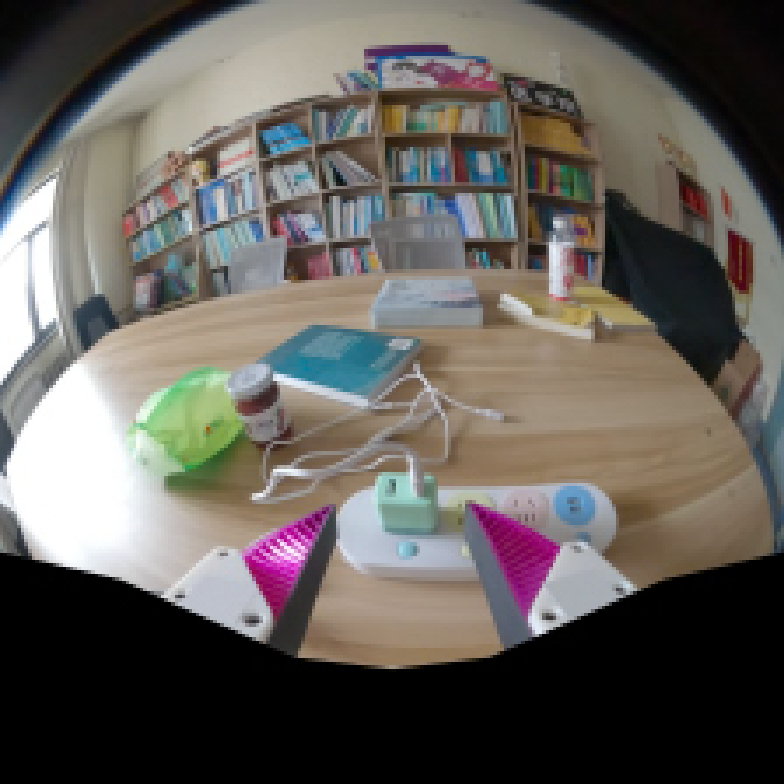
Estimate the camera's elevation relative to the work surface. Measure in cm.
24.3 centimeters
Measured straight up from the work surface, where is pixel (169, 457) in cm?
4.9 centimeters
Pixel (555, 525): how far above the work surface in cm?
3.2 centimeters
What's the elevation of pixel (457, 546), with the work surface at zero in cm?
3.2 centimeters
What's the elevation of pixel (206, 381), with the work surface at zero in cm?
8.0 centimeters
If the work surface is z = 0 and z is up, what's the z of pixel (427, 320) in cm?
1.8 centimeters
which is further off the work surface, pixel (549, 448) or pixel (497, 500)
Pixel (497, 500)
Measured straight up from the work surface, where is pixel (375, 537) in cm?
3.2 centimeters
